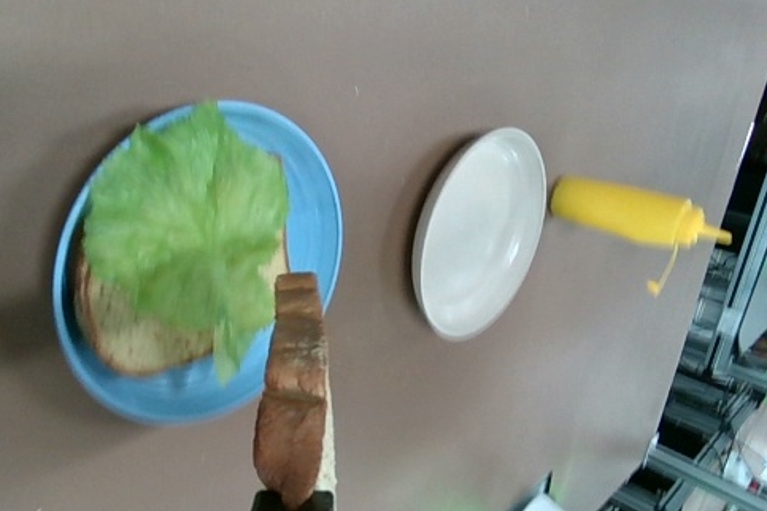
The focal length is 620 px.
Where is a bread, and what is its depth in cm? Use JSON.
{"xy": [296, 462], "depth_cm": 14.9}
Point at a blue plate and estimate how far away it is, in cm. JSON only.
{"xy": [186, 394], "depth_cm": 40.8}
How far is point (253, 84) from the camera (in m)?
0.386
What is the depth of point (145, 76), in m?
0.336
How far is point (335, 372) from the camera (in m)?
0.534
